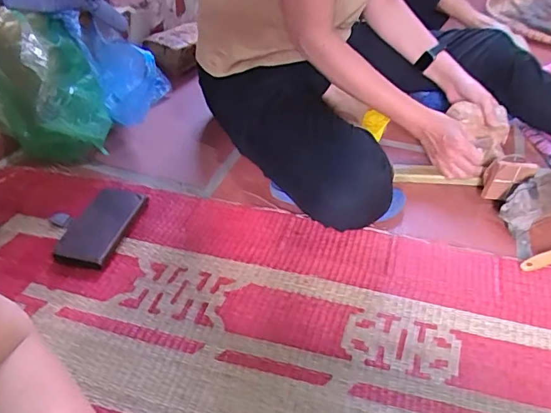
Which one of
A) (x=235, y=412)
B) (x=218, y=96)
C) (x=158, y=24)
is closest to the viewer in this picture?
(x=235, y=412)

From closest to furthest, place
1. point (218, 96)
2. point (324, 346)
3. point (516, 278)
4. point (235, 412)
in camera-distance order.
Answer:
1. point (235, 412)
2. point (324, 346)
3. point (516, 278)
4. point (218, 96)

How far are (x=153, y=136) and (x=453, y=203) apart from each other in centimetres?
55.8

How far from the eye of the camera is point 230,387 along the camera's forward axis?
1.807ft

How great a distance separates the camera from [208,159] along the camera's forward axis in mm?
900

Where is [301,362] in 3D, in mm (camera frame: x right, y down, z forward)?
(32, 188, 574)

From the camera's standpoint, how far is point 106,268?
67.8 cm

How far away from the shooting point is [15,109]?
0.799 metres

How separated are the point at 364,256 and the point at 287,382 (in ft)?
0.717

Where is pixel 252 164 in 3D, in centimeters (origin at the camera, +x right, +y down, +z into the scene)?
(-3.9, -7.3, 83.4)

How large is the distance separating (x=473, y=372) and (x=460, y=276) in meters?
0.148

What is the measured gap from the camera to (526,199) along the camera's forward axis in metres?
0.708

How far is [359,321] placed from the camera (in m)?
0.610

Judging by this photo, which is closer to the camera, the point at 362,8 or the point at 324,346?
the point at 324,346

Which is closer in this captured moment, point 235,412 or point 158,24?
point 235,412

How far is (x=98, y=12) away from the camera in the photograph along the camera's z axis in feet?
2.718

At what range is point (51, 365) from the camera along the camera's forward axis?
338mm

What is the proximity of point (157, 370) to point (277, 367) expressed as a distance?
141mm

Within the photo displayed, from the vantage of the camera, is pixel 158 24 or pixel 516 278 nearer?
pixel 516 278

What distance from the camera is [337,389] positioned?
548 mm

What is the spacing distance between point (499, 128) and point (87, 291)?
71.1cm

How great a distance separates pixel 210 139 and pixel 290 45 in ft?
0.809

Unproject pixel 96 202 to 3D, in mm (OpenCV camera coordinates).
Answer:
(-280, -6, 762)
